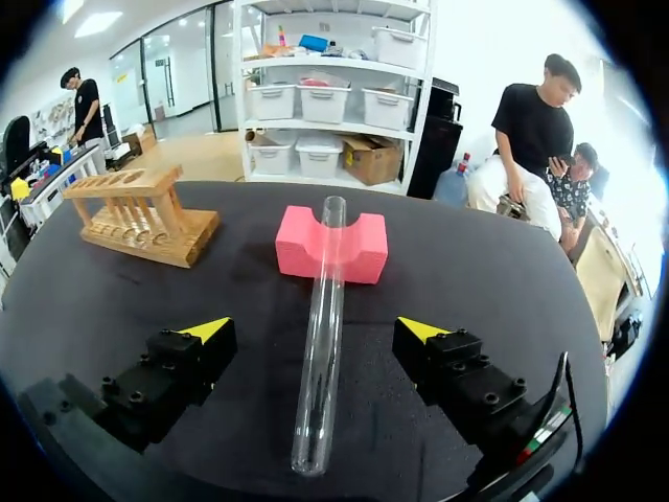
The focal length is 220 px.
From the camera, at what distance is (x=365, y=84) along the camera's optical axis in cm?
134.7

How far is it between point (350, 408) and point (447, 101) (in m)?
1.860

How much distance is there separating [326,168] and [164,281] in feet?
4.597

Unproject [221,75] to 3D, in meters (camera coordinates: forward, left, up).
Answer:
(2.350, 1.496, 2.520)

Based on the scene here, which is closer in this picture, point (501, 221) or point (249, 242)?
point (249, 242)

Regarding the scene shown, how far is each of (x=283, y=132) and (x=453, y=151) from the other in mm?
1312

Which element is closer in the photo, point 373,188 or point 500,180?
point 500,180

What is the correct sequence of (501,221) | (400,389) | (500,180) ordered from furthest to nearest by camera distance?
(500,180)
(501,221)
(400,389)

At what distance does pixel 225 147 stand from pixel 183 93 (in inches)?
89.12

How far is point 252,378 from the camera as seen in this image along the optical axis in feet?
0.380

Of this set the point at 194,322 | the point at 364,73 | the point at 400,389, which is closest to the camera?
the point at 400,389

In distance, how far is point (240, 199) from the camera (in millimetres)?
253

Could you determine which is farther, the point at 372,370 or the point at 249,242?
the point at 249,242

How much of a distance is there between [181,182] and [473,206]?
1.107m

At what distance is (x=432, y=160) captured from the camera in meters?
1.396

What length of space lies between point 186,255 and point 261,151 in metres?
1.397

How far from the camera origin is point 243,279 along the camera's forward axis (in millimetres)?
171

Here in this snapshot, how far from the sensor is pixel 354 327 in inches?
5.75

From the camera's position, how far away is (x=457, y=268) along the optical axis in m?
0.190

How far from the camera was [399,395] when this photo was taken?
0.110 m

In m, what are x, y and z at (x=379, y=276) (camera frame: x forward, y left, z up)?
(0.180, -0.050, -0.028)

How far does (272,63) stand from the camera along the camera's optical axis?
3.106ft

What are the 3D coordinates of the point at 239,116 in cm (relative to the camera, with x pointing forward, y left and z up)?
(118.8, 52.1, 81.9)
